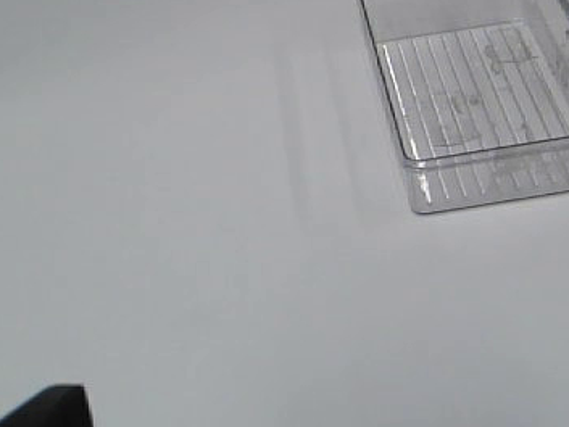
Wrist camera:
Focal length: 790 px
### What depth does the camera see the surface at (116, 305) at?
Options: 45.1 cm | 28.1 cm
45.1 cm

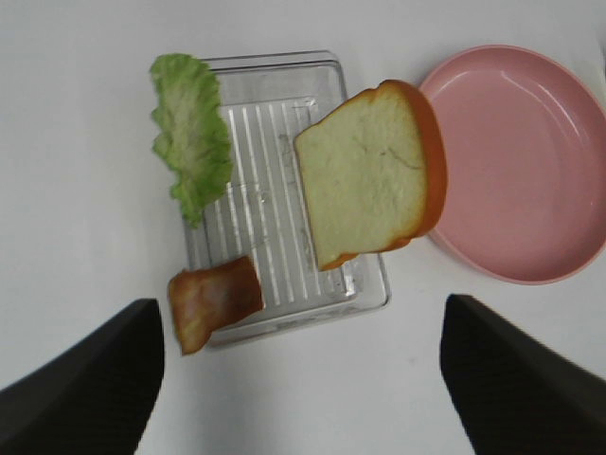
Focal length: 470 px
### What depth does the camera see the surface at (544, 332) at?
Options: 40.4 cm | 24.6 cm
40.4 cm

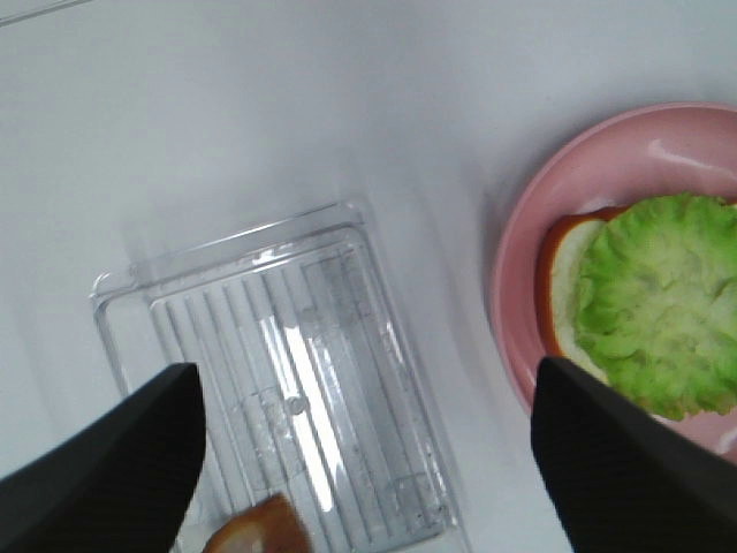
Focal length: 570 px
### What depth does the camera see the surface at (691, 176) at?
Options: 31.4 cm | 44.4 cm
31.4 cm

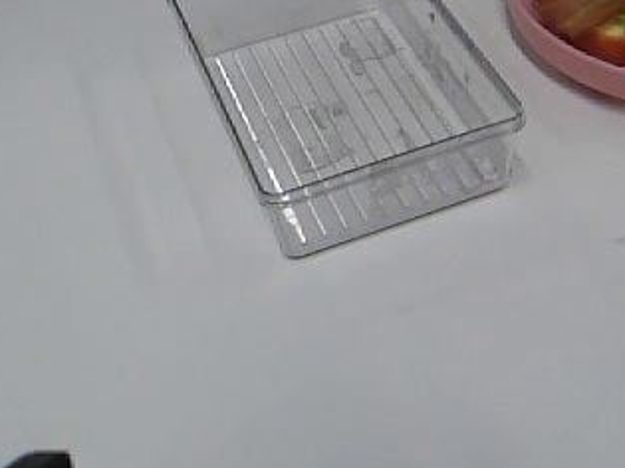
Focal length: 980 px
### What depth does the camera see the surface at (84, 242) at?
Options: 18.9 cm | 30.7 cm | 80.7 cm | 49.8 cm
49.8 cm

